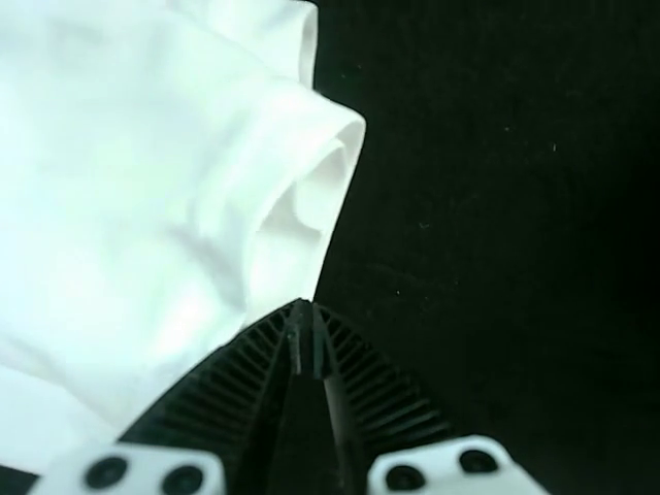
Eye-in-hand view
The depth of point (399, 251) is 166 mm.
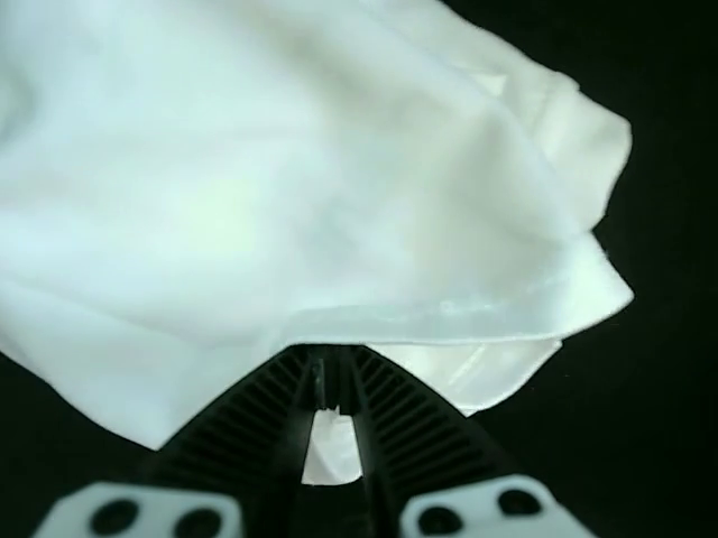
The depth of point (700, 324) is 188 mm.
